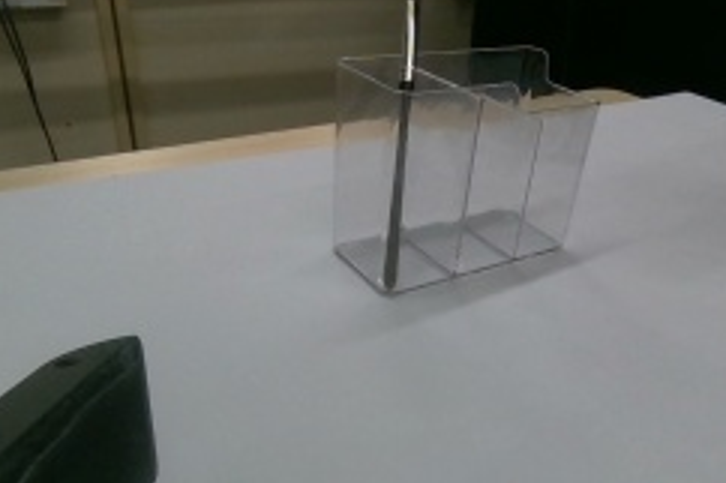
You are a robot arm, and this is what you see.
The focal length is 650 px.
[request] What's the minimum gripper opening that fits around the organizer near x=499, y=127? Round it.
[reply] Edge to edge, the organizer near x=499, y=127 spans 5in.
[request] How far back from the lens is the organizer near x=499, y=127? Round it.
[reply] Seen from the camera, the organizer near x=499, y=127 lies at a depth of 12in.
